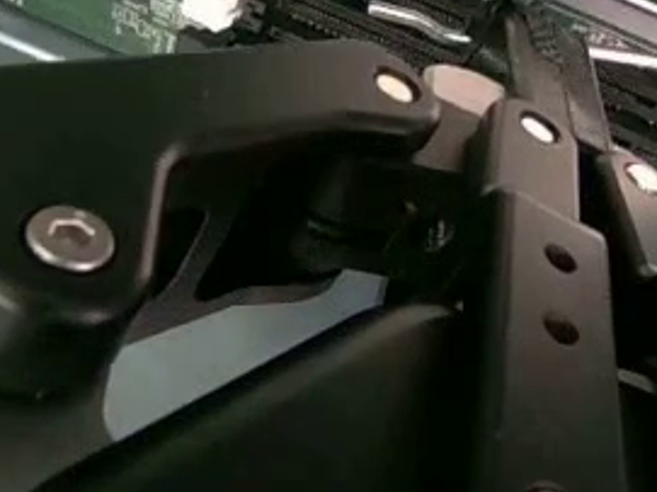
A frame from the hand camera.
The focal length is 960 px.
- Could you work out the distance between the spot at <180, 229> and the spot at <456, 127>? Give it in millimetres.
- Best guess: 40 millimetres.
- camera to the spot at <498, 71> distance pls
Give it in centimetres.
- The depth is 13.9 centimetres.
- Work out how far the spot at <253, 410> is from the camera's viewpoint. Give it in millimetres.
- About 75 millimetres from the camera.
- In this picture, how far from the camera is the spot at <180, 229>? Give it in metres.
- 0.098 metres.
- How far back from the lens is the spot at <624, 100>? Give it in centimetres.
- I'd say 16.8 centimetres.
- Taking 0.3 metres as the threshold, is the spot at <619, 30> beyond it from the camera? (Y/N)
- N
